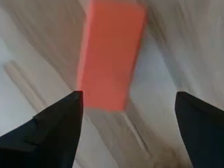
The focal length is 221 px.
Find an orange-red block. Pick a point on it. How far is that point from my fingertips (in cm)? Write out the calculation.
Where the fingertips would meet: at (133, 103), depth ≈ 11.0 cm
Orange-red block: at (109, 51), depth ≈ 12.4 cm
Forward = object depth - fingertip depth = 12.4 - 11.0 = 1.4 cm
Right of the fingertips ≈ -1.3 cm
Down from the fingertips ≈ -2.6 cm
Distance = √(forward² + right² + down²) = √(1.4² + (-1.3)² + (-2.6)²) = 3.2 cm
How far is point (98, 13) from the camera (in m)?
0.117
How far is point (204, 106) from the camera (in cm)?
8.8
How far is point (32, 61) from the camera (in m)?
0.151
